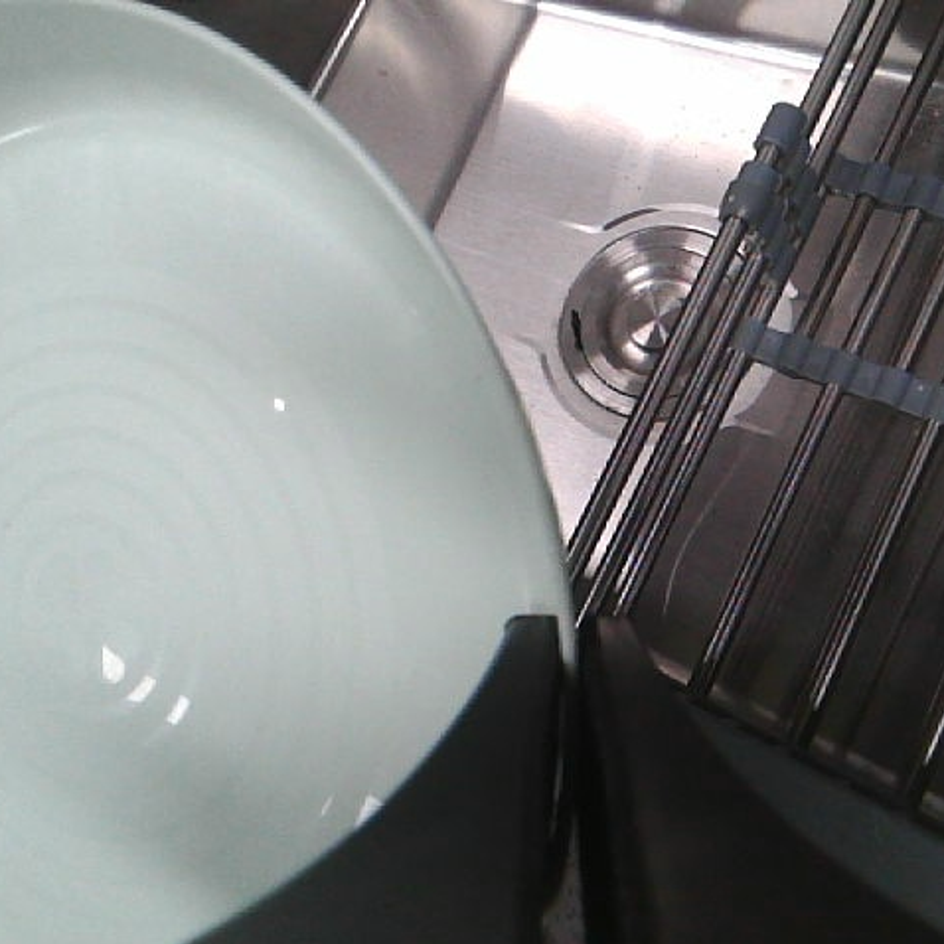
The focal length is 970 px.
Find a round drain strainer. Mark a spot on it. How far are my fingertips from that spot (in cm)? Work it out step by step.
Where the fingertips would meet: at (573, 687), depth ≈ 12.0 cm
Round drain strainer: at (625, 301), depth ≈ 50.3 cm
Ahead = object depth - fingertip depth = 50.3 - 12.0 = 38.3 cm
Right of the fingertips ≈ 2.7 cm
Down from the fingertips ≈ -10.4 cm
Distance = √(ahead² + right² + down²) = √(38.3² + 2.7² + (-10.4)²) = 39.8 cm
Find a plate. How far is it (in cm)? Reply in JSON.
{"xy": [247, 508], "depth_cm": 17.2}
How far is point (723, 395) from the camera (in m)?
0.337
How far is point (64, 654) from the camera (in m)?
0.182
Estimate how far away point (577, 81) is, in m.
0.551
